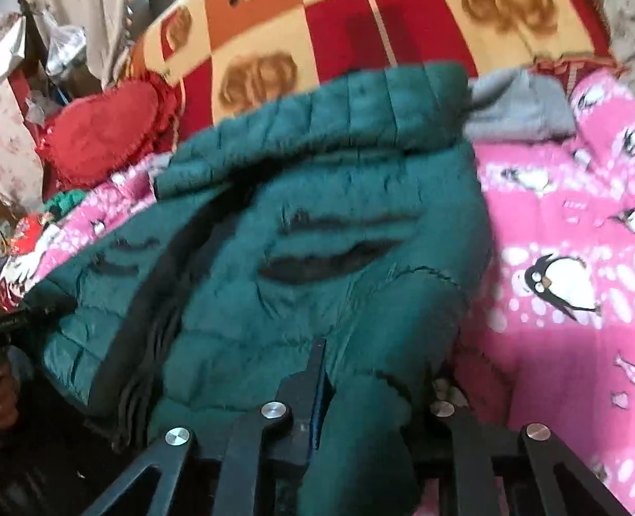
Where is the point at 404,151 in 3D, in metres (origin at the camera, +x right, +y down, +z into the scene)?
(0.090, -0.114, 0.315)

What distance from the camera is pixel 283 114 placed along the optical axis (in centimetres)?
36.9

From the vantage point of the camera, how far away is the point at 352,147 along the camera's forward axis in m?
0.329

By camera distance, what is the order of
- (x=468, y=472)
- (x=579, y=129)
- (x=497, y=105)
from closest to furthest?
(x=468, y=472)
(x=579, y=129)
(x=497, y=105)

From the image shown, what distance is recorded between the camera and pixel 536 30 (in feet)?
1.071

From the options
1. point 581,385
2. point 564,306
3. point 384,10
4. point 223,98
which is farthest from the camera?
point 223,98

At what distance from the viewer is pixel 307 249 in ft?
0.768

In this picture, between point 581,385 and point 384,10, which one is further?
point 384,10

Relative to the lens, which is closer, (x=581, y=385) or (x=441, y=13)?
(x=581, y=385)

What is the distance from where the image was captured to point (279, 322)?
0.654 feet

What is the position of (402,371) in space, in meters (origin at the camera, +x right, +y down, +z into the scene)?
(0.026, 0.035, 0.092)

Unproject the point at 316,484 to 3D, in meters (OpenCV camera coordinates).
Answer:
(-0.001, 0.053, 0.061)

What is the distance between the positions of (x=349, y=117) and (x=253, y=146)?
117 mm

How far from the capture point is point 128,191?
2.241 feet

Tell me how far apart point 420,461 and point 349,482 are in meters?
0.020

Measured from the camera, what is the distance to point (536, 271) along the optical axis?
169 mm

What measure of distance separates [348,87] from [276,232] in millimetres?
230

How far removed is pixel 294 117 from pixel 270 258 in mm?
209

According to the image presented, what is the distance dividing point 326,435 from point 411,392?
2.9 cm

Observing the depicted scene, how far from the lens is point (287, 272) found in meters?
0.224

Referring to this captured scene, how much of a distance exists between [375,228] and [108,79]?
1110 millimetres

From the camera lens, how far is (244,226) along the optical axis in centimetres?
29.2

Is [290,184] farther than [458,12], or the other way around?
[458,12]
